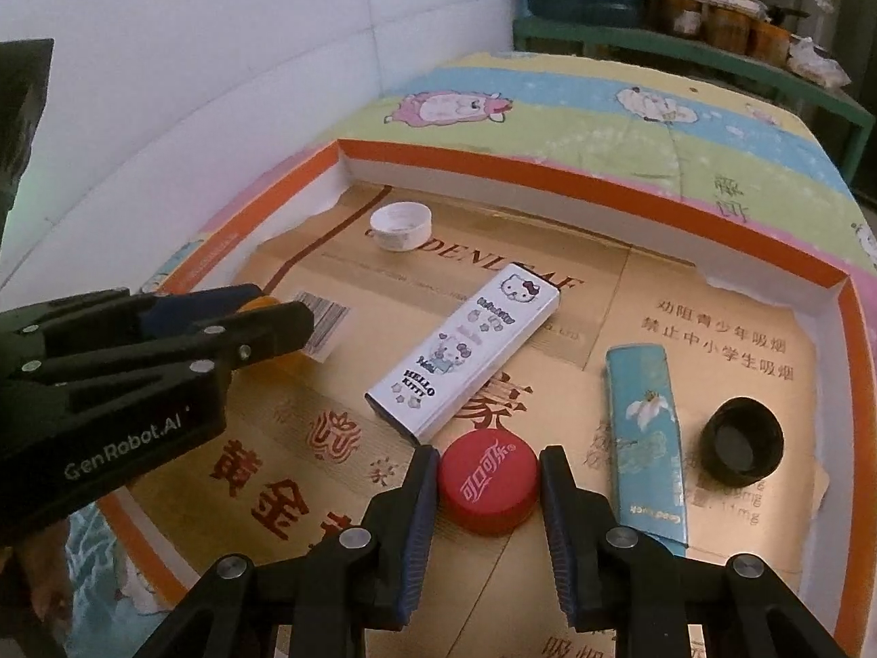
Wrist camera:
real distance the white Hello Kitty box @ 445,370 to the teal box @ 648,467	7.2 cm
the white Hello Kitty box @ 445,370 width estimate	2.5 cm
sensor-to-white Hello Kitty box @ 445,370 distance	13.7 cm
